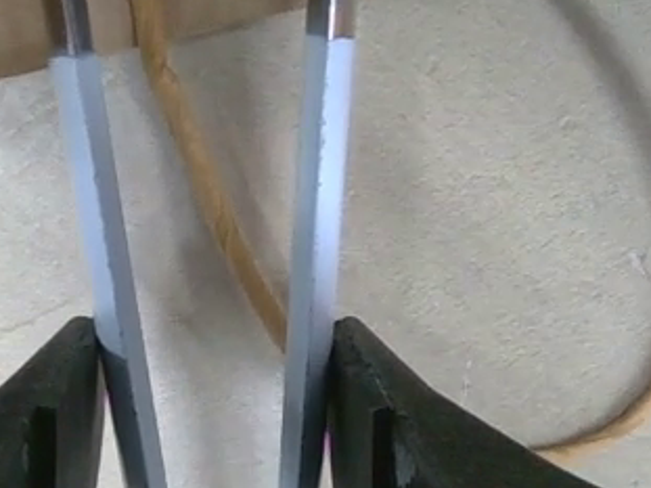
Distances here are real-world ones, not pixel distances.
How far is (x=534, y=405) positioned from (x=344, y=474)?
0.178ft

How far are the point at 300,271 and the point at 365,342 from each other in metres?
0.022

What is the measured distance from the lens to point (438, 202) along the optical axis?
159 mm

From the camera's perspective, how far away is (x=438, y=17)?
0.150m

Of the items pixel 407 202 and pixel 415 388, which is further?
pixel 407 202

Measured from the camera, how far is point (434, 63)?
0.152 metres

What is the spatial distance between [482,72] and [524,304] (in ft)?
0.135

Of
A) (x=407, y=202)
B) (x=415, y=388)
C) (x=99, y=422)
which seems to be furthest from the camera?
(x=407, y=202)

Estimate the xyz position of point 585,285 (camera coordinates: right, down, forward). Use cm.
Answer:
(4.4, 0.7, 16.1)

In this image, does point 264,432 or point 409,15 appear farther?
point 264,432

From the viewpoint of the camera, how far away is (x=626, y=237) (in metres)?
0.158

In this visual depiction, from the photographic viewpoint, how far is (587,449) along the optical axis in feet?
0.554

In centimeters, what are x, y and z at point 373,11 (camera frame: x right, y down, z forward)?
(0.7, -3.8, 15.0)

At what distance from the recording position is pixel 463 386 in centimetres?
16.8

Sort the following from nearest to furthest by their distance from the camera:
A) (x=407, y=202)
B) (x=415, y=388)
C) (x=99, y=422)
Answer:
(x=415, y=388) → (x=99, y=422) → (x=407, y=202)

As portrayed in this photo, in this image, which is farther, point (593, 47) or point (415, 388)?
point (593, 47)

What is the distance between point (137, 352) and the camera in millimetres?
150

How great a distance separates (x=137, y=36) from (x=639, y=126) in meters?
0.084

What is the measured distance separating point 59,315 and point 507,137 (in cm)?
8.8

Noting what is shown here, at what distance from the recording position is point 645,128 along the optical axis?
15.3cm

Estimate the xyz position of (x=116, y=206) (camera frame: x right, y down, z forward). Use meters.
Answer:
(-0.036, -0.007, 0.153)

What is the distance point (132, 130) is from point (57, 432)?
0.242ft

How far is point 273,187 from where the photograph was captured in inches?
6.28
